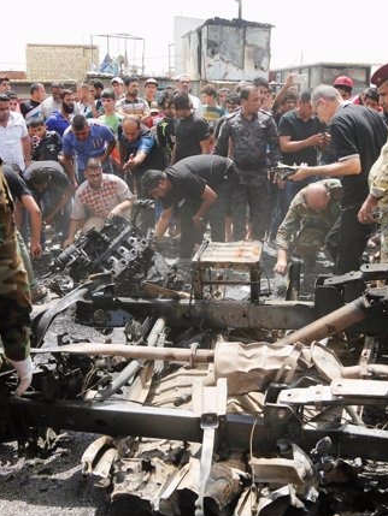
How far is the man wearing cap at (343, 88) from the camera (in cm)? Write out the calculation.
Endpoints: (344, 75), (344, 100)
Physical size: about 37.0 cm
Size in pixels = 100 - 75 = 25 px
Focal length: about 550 px
Depth = focal length * physical size / size in pixels = 550 * 37.0 / 25 = 814.0 cm
